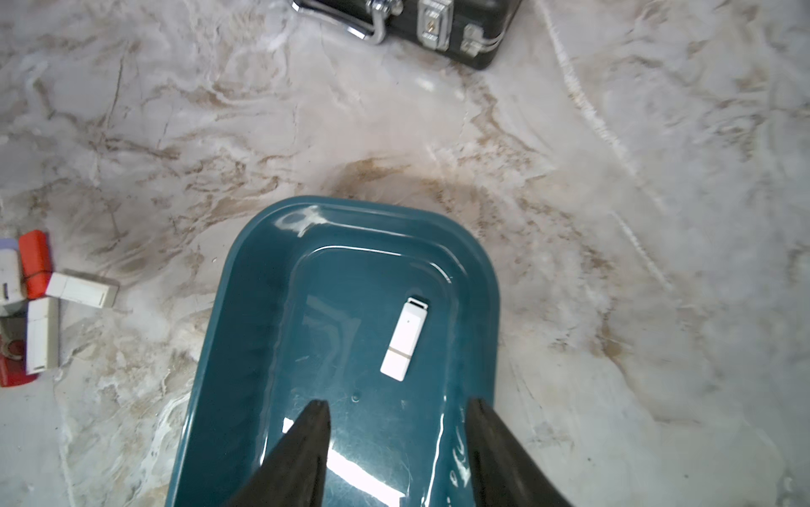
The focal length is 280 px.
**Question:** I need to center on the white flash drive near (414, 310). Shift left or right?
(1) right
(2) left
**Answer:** 1

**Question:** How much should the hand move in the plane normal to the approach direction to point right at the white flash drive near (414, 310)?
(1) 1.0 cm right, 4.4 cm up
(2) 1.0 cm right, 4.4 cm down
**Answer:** 2

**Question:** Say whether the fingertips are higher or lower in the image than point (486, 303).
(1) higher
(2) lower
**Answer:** 2

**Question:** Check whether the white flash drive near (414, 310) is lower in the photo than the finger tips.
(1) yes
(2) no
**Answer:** 2

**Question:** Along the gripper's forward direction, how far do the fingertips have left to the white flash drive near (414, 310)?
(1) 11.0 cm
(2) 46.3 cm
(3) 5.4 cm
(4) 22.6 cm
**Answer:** 1

